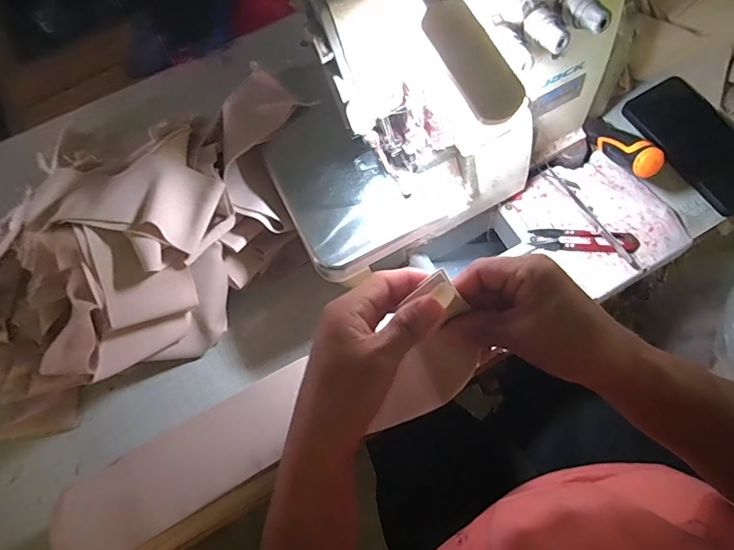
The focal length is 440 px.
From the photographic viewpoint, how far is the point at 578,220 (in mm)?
436

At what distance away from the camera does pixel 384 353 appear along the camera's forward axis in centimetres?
24.4

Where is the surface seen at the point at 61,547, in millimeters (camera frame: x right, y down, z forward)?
(-223, 200, 352)

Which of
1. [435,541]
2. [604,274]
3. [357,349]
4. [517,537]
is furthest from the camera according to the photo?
[435,541]

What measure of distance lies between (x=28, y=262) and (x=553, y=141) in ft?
1.70

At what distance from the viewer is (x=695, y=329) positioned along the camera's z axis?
51.3 cm

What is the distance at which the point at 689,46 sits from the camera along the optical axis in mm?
441

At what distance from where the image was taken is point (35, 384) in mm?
415

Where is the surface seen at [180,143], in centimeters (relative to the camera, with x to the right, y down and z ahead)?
(-16.4, -11.7, 41.6)

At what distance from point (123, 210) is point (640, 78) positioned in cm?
55.3

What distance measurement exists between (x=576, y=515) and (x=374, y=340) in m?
0.26

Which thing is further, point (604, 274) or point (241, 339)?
point (241, 339)

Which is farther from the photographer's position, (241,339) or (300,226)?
(241,339)

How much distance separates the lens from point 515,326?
0.24m

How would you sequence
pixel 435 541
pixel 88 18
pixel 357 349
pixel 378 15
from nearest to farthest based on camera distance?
pixel 357 349, pixel 378 15, pixel 435 541, pixel 88 18

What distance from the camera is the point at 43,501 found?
0.43 metres

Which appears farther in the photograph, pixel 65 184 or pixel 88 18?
pixel 88 18

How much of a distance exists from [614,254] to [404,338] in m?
0.29

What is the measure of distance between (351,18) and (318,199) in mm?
145

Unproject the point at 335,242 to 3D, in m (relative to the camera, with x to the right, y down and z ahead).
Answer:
(-0.024, -0.026, 0.359)

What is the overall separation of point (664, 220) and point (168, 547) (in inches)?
21.65

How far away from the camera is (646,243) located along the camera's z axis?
1.378ft

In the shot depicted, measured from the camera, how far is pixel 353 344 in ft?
0.81
